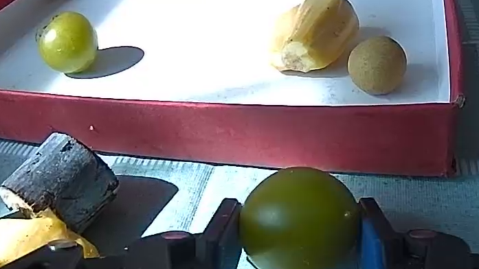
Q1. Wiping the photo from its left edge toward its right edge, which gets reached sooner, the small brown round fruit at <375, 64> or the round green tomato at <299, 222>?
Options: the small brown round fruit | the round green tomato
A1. the round green tomato

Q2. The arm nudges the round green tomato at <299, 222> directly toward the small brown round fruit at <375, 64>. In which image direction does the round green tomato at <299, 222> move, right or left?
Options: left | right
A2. right

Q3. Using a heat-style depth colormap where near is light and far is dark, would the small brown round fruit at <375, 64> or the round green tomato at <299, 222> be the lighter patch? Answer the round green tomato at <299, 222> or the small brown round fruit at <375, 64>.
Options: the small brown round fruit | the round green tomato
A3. the round green tomato

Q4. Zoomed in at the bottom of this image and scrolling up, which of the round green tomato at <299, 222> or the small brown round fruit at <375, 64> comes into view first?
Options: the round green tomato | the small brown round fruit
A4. the round green tomato

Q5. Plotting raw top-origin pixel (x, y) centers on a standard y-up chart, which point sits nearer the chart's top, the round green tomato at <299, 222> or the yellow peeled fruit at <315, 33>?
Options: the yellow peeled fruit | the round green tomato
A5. the round green tomato

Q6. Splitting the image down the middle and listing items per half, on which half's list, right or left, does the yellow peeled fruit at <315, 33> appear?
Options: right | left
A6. right

